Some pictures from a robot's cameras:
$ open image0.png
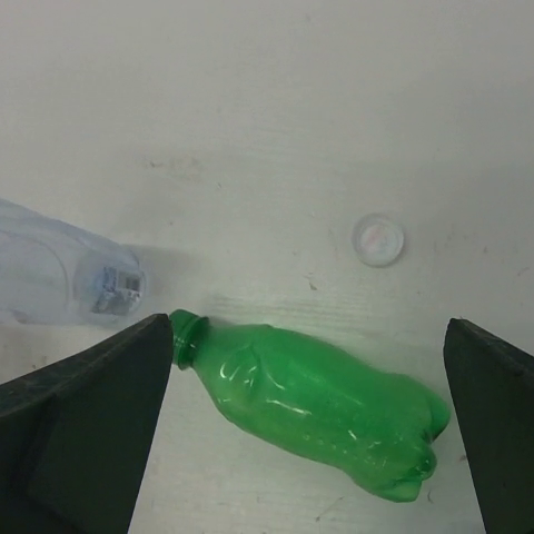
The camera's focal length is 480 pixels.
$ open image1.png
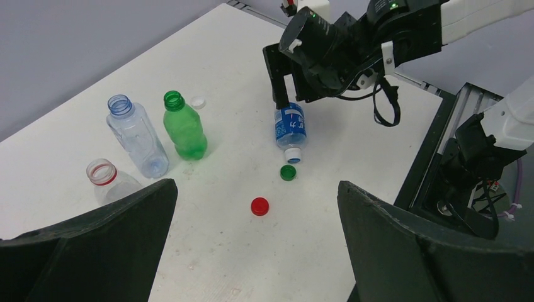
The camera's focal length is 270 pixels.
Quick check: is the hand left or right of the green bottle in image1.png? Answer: Right.
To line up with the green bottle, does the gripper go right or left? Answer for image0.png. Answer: Right.
